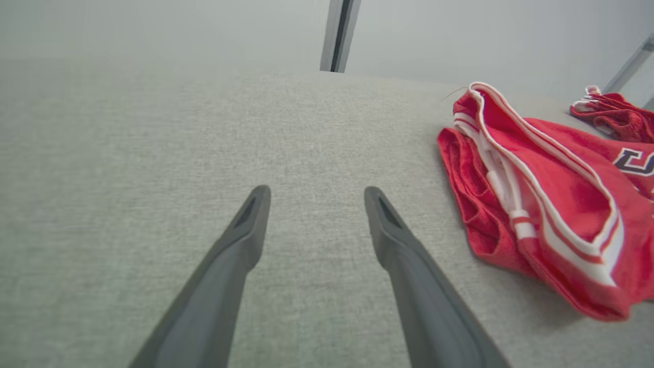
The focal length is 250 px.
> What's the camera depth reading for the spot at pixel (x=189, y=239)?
Roughly 12.8cm.
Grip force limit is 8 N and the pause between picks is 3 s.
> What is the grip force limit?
The grip force limit is 8 N.
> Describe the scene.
Two dark gripper fingers point out over a wide, plain grey-green surface. A crumpled red garment with white trim lies on the right, and more red fabric is visible behind it near the edge of the view. A pale wall or panel with metal strips is in the background.
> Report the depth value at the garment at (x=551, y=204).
Roughly 14.1cm.
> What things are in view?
I can see a red garment with white trim, another piece of red fabric, a grey-green surface, a pale background panel with metal strips, and two gripper fingers.
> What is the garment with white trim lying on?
It is lying on the flat grey-green surface.
